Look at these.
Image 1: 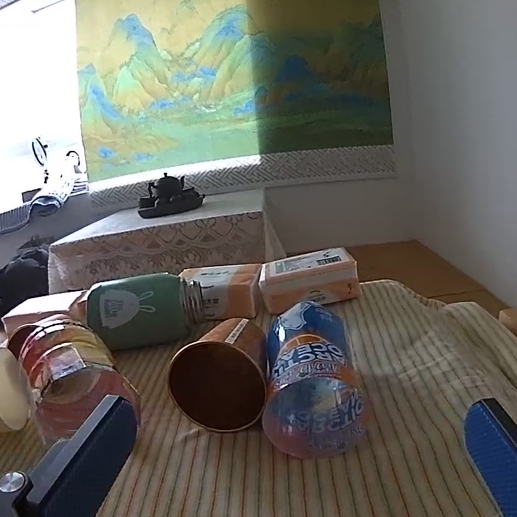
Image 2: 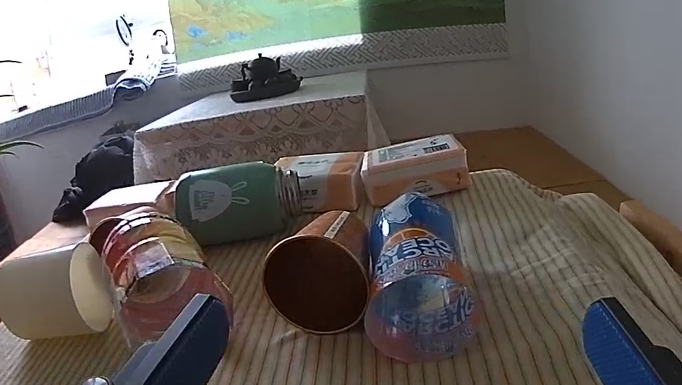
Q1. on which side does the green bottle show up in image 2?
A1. left

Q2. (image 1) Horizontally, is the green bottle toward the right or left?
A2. left

